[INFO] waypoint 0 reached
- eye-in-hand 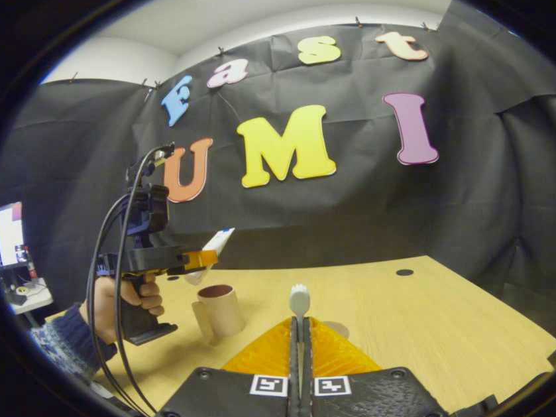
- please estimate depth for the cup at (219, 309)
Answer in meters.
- About 0.310 meters.
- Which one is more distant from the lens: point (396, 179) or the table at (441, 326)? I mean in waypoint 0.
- Point (396, 179).
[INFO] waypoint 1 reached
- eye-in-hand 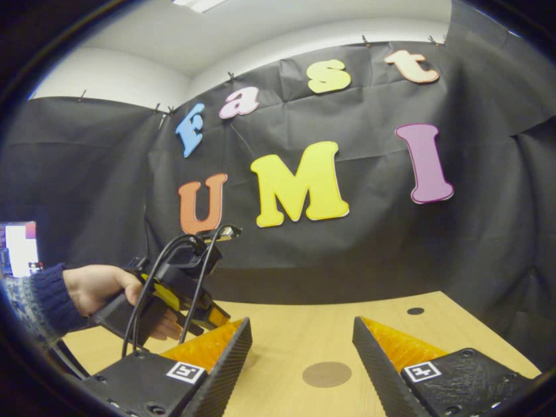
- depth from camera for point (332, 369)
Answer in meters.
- About 0.290 meters.
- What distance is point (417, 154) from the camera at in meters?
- About 0.557 meters.
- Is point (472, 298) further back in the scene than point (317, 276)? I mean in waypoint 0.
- No.
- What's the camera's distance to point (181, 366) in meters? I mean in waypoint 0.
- About 0.216 meters.
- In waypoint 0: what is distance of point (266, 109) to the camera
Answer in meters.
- About 0.797 meters.
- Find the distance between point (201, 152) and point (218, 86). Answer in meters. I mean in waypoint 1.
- About 0.585 meters.
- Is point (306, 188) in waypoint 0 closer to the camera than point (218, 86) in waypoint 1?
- Yes.
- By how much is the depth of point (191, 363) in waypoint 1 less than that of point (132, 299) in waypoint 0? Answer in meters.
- 0.108 meters.
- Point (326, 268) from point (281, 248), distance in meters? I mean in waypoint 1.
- About 0.180 meters.
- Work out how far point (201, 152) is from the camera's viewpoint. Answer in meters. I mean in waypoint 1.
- About 1.070 meters.
